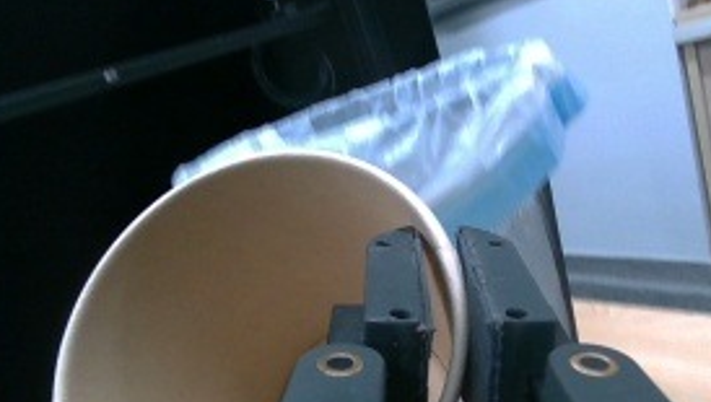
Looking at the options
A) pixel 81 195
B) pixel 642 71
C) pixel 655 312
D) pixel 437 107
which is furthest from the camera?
pixel 642 71

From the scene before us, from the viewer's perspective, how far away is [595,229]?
169.7 centimetres

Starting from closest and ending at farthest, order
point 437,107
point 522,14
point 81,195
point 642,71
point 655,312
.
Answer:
1. point 437,107
2. point 655,312
3. point 81,195
4. point 642,71
5. point 522,14

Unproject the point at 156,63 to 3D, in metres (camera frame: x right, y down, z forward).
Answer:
(-0.464, -0.321, 1.378)

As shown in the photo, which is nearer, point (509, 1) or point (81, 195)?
point (81, 195)

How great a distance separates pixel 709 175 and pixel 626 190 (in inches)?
8.76

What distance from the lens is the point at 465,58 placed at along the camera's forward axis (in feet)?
1.394

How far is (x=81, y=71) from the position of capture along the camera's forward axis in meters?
1.304

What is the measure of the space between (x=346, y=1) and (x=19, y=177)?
904 mm

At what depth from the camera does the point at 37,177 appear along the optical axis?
126.5 centimetres

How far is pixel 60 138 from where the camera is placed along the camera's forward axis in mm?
1292

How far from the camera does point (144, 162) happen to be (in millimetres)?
1403

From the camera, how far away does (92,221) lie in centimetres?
133.1

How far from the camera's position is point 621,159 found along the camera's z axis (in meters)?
1.551

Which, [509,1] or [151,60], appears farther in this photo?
[509,1]

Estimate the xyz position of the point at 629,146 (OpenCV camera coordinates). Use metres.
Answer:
(0.754, -0.150, 1.519)

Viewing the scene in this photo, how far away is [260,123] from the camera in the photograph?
159.5cm

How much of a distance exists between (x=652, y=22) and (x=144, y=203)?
1313 millimetres

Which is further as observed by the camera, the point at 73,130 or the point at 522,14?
the point at 522,14

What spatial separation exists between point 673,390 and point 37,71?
1318 mm

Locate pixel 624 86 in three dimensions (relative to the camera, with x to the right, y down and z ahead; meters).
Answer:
(0.710, -0.301, 1.468)

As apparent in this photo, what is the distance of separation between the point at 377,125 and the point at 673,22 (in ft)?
4.471

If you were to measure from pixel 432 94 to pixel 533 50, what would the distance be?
14.4 cm
